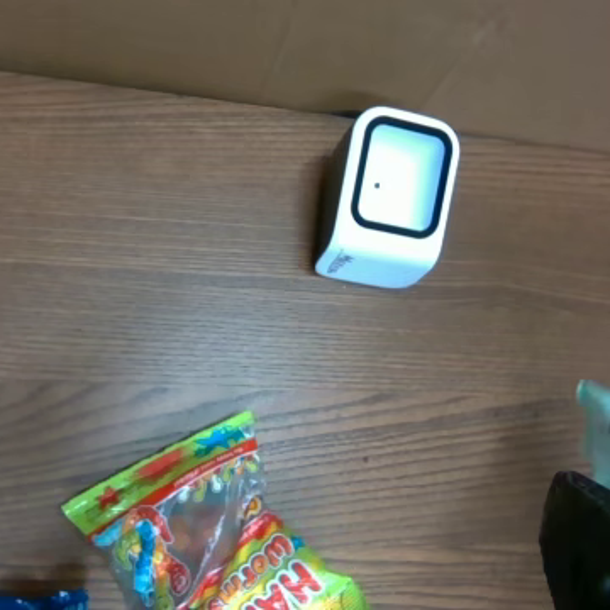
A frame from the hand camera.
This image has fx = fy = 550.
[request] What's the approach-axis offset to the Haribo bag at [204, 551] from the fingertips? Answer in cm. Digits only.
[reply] 18.2
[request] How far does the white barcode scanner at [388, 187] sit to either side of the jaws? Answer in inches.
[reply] 4.2 right
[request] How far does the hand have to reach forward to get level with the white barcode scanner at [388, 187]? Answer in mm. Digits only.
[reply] 343
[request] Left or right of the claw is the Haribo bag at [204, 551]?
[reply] left
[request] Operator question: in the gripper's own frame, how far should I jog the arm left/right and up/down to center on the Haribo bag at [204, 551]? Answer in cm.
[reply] 2.7 left / 23.0 down
